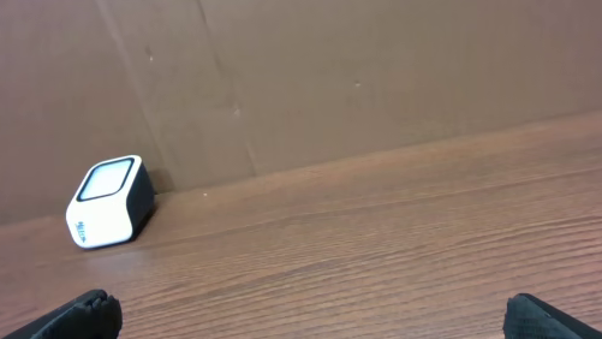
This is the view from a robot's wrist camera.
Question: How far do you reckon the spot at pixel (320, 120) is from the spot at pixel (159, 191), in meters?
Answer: 0.315 m

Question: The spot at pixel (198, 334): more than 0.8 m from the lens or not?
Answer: no

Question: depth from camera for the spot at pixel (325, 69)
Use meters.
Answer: 0.585 m

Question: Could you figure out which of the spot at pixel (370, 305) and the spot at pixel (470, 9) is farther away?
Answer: the spot at pixel (470, 9)

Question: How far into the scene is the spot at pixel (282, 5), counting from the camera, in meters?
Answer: 0.552 m

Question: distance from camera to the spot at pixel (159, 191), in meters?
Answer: 0.702 m

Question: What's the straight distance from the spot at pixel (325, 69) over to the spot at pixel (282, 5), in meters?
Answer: 0.107 m

